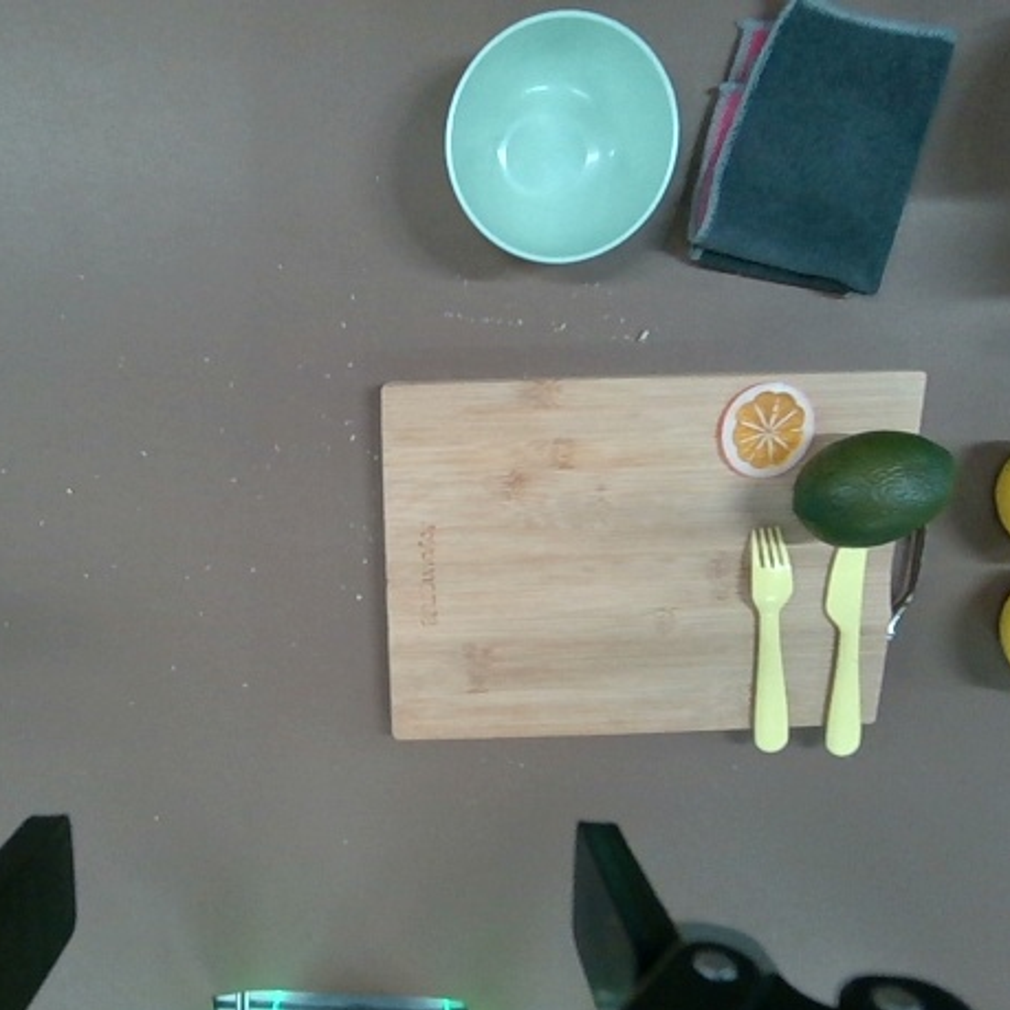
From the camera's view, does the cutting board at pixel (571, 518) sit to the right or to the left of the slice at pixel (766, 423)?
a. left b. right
a.
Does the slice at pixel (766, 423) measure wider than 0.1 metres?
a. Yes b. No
b.
